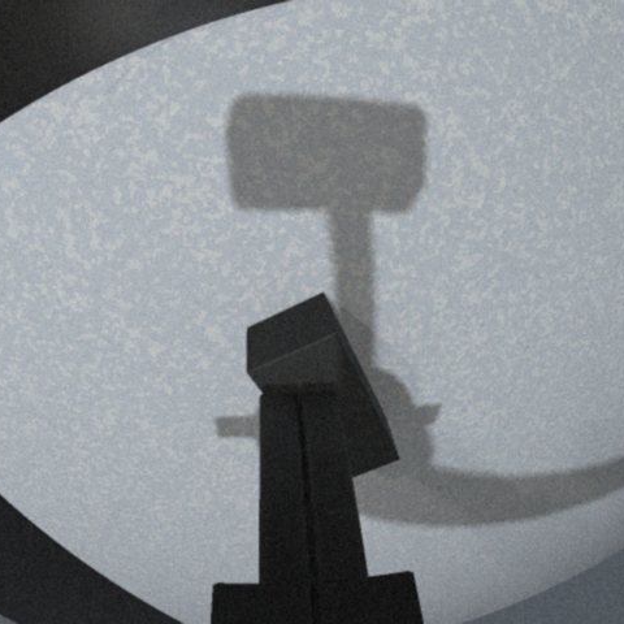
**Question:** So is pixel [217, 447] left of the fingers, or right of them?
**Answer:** Left.

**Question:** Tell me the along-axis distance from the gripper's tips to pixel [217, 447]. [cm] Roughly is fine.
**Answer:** 3cm.

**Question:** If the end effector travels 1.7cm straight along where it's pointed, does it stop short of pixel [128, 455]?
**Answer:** Yes.

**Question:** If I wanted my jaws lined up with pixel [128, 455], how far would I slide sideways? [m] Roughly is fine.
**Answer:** Left 0.09m.

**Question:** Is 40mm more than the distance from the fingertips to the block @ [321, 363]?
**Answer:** Yes.

